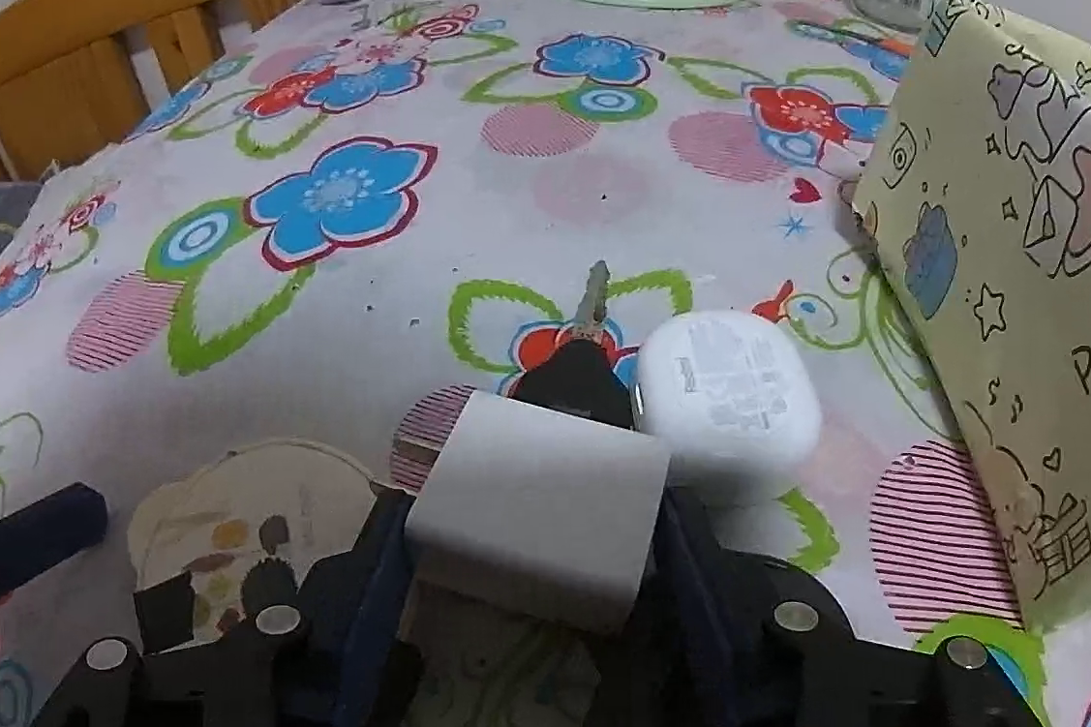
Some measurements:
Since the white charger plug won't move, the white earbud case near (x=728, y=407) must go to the left in the image to meet it.
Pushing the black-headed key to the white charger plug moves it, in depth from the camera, closer
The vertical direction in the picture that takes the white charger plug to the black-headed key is up.
